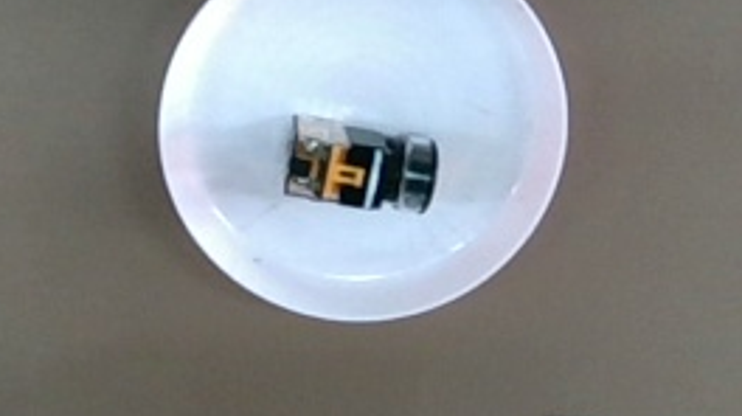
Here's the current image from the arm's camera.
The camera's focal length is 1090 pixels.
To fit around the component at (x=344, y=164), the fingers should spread 3.5 cm.
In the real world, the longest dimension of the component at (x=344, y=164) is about 6.6 cm.
